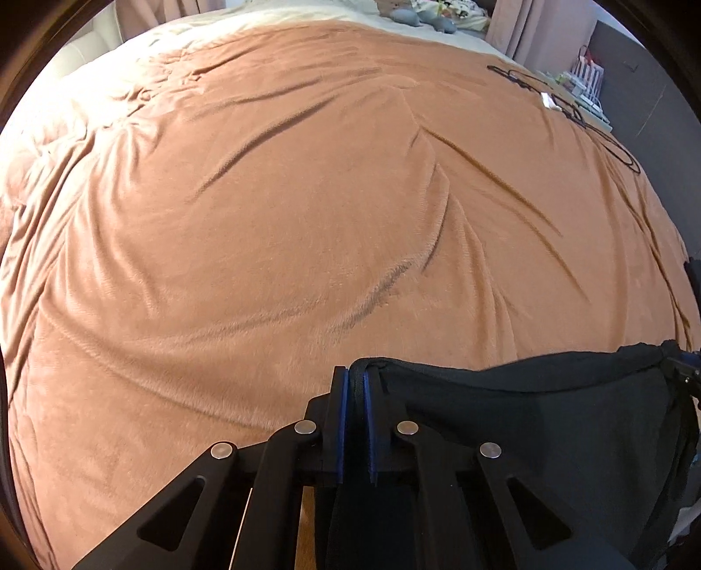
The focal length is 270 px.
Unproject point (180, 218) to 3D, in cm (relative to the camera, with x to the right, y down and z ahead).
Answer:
(-10.8, -5.3, 14.0)

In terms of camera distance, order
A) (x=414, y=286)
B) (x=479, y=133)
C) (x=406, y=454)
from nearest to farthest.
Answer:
(x=406, y=454)
(x=414, y=286)
(x=479, y=133)

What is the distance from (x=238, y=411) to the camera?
0.326ft

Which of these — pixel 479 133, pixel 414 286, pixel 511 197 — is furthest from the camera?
pixel 479 133

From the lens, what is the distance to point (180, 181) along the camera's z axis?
154 millimetres

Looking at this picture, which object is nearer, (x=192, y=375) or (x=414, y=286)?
(x=192, y=375)

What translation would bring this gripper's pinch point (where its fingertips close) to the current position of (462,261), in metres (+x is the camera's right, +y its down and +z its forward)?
(0.062, -0.057, 0.008)

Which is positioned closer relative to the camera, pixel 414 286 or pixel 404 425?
pixel 404 425

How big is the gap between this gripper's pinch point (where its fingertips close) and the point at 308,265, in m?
0.06

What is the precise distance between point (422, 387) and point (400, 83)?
0.31 m

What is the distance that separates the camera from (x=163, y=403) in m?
0.10

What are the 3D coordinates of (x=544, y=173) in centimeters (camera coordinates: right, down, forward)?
(18.8, -12.5, 18.9)

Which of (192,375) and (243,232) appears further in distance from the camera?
(243,232)

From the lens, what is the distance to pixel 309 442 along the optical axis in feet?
0.23

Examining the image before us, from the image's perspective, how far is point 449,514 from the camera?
0.141 feet

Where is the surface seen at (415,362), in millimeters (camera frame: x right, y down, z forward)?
(29, 26, 115)

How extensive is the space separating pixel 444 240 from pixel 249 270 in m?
0.11

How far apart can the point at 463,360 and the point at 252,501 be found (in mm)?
105

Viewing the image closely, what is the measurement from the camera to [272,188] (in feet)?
0.49

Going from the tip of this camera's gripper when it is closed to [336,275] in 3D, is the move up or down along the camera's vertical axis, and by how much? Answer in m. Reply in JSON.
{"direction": "up", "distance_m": 0.048}

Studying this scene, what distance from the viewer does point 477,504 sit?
51 millimetres

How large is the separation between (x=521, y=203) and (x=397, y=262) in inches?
4.79

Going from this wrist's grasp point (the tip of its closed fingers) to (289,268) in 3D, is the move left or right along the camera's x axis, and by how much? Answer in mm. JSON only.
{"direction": "left", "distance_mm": 30}

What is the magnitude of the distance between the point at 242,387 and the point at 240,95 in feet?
0.94

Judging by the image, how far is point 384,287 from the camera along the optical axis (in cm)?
12.9

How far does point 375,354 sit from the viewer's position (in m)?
0.12
